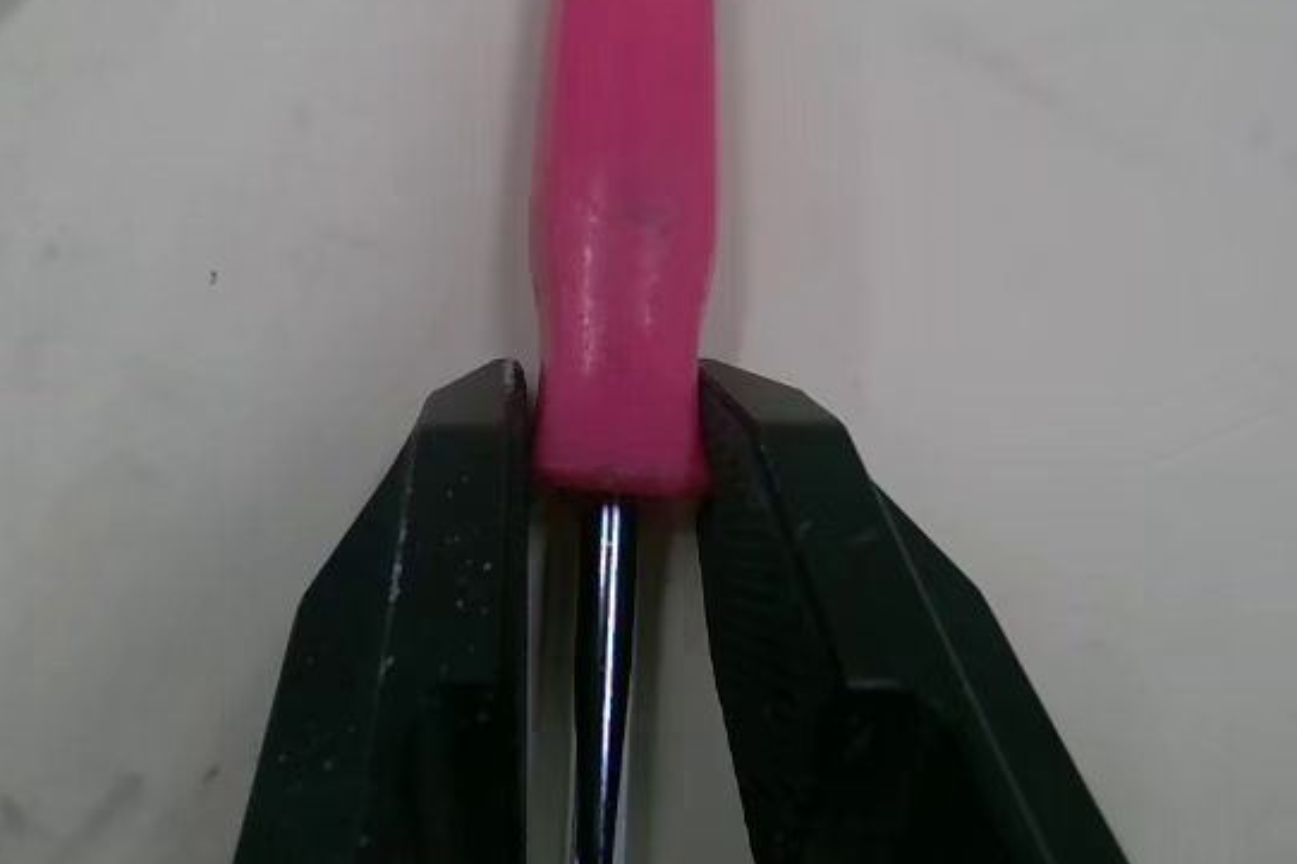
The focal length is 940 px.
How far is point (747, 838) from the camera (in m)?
0.082
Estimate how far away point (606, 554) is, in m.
0.087
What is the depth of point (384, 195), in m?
0.109
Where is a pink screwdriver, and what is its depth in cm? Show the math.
Location: (625, 168)
Edges: (544, 355), (697, 355)
Size in the image = 697 - 544 = 153 px
Real size ≈ 1.5 cm
Depth = focal length · real size / size in the image = 940 · 1.5 / 153 = 9.2 cm
